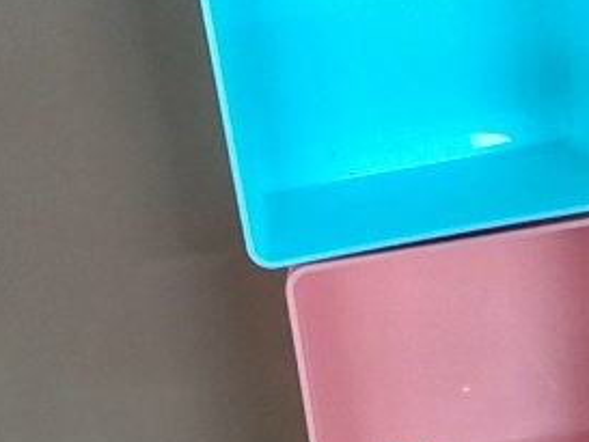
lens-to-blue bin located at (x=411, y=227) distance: 50.2cm
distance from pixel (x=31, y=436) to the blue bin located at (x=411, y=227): 33.2cm
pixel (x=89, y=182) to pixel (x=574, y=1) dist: 33.6cm
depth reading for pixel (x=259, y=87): 55.1cm
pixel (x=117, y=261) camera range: 58.1cm
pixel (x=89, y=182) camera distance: 55.9cm
